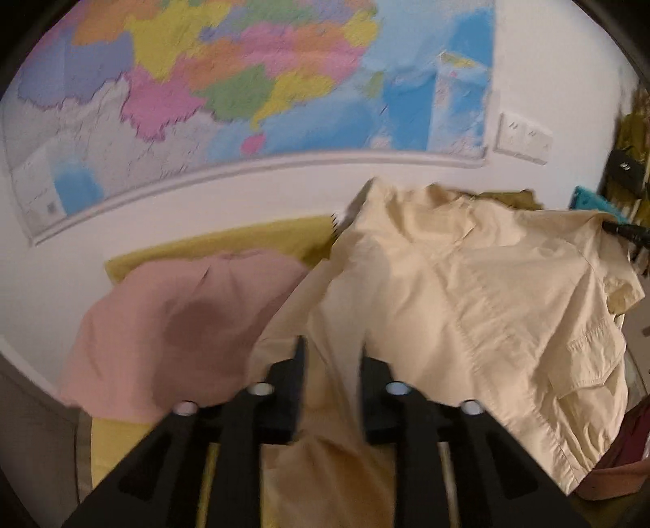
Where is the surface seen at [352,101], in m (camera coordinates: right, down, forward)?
(0.036, -0.234, 0.265)

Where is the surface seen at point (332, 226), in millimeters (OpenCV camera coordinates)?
(11, -82, 382)

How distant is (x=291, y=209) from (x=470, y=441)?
355 millimetres

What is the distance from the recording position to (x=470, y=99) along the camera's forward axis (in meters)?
0.279

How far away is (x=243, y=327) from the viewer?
22.5cm

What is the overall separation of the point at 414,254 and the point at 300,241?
170 mm

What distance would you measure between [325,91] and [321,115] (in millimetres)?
34

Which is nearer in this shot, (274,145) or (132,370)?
(132,370)

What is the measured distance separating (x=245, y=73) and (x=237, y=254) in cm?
24.6

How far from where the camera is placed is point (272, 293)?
266 millimetres

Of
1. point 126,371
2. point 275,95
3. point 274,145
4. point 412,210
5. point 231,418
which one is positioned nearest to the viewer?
point 231,418

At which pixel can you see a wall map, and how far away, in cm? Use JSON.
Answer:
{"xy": [243, 89], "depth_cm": 22.1}

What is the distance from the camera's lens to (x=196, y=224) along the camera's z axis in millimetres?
330

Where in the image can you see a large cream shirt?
[466, 300]

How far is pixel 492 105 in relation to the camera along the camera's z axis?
289 millimetres

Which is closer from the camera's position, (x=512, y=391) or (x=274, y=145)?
(x=512, y=391)

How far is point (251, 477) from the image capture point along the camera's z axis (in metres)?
0.045

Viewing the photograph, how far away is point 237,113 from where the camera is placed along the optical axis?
243mm

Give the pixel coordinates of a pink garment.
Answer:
(174,324)

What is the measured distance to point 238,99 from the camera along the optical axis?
0.753 feet
